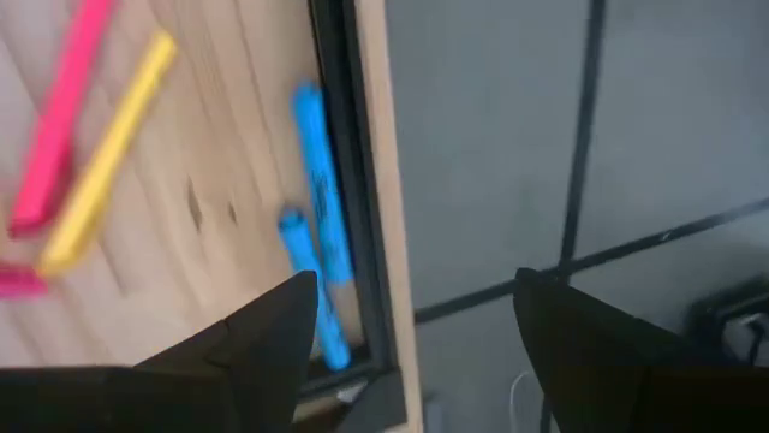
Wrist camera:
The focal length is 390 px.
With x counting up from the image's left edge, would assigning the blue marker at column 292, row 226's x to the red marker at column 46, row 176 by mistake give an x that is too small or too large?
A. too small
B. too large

B

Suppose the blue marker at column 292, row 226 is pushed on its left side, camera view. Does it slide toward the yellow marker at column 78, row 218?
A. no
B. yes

A

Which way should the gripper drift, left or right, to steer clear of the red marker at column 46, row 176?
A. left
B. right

B

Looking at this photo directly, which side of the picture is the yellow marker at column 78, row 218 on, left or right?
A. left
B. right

A

